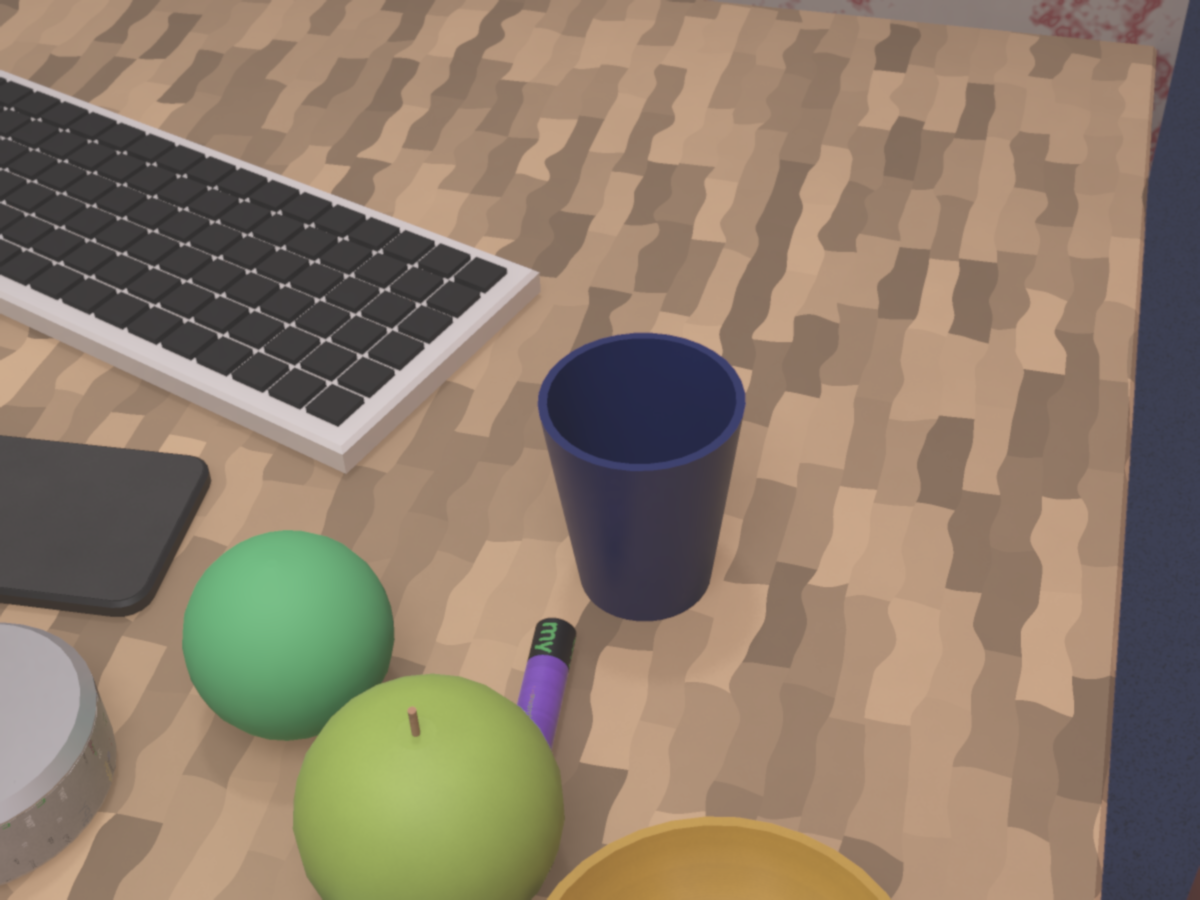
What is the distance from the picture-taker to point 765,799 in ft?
1.71

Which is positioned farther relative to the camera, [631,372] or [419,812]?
[631,372]

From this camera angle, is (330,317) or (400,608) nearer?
(400,608)

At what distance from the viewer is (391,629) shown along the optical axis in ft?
1.73

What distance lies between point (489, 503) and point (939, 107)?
0.33 m

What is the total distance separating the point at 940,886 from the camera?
0.50 metres

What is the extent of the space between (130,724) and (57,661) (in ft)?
0.12

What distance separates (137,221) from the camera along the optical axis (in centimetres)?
73.2

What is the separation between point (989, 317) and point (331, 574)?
0.32m

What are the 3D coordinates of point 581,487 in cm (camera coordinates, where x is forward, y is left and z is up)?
(52.8, 0.6, -1.2)

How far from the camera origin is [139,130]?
0.78 metres

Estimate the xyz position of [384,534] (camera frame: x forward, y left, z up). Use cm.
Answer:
(61.0, 7.9, -3.1)

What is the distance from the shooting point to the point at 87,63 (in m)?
0.86

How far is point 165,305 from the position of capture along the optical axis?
2.253ft

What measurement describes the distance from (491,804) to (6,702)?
16.9 centimetres

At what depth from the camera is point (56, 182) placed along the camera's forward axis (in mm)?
755

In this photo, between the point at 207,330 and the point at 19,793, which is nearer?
the point at 19,793

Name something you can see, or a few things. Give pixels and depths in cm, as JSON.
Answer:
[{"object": "battery", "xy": [547, 674], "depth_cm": 54.1}]
